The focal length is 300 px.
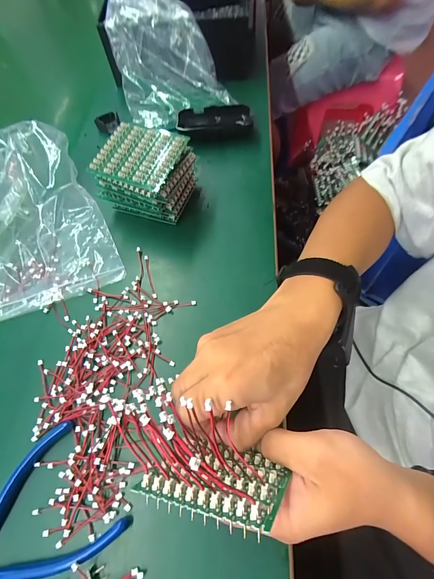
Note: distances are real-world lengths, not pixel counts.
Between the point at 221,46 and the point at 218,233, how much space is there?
0.590m

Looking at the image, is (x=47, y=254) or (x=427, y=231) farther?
(x=47, y=254)

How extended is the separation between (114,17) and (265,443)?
0.613 meters

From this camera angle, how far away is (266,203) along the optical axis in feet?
1.281

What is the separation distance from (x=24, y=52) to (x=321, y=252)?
158.7 centimetres

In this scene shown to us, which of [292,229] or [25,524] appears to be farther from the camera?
[292,229]

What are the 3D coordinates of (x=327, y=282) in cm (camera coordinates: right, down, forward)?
(8.7, -0.5, 23.1)

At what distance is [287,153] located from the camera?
1.250 metres

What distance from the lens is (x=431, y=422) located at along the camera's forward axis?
311 mm

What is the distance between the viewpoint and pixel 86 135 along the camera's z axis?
48.4 cm

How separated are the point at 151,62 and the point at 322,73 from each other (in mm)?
659

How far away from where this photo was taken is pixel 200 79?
0.475 meters

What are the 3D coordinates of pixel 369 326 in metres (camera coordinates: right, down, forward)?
(0.225, 0.055, 0.425)

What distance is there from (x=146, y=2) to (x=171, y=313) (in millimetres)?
479

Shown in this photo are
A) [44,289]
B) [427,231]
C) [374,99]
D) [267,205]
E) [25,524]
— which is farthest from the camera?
[374,99]

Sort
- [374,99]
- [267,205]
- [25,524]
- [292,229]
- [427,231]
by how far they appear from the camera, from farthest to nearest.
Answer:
[374,99], [292,229], [267,205], [427,231], [25,524]

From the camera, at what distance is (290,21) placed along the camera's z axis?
40.16 inches

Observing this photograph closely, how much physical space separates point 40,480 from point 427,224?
41.9 cm

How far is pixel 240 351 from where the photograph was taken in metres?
0.190

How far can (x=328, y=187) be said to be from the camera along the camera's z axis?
0.762 metres

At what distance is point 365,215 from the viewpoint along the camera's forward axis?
29.0cm

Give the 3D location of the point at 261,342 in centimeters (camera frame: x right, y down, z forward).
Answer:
(3.1, 3.6, 19.8)
